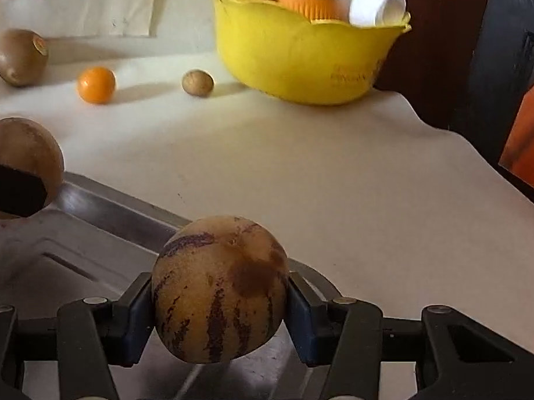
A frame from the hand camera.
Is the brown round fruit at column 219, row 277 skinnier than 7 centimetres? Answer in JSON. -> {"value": true}
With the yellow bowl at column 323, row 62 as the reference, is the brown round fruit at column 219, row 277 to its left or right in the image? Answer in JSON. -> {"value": "left"}
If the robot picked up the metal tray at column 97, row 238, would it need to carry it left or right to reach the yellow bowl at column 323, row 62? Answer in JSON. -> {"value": "right"}
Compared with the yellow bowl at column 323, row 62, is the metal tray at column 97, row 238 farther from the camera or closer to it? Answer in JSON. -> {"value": "closer"}
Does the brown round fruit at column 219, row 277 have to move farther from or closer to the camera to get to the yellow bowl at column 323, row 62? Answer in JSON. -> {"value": "farther"}
